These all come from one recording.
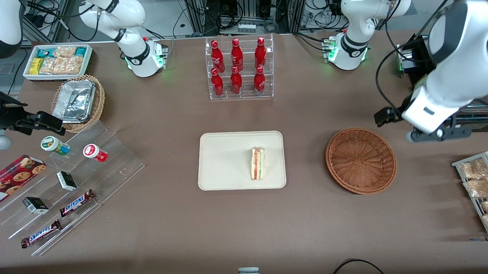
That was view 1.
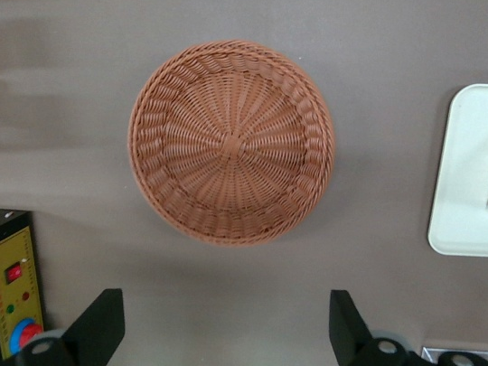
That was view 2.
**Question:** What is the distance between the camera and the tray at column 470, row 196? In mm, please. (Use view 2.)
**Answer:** 532mm

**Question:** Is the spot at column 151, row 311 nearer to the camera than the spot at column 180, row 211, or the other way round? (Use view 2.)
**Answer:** the spot at column 180, row 211

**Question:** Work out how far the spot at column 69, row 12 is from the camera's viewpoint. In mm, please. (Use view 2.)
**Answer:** 523mm

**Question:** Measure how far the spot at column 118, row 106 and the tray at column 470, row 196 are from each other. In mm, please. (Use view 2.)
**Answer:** 566mm

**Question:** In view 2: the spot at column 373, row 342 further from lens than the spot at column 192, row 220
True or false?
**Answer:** false

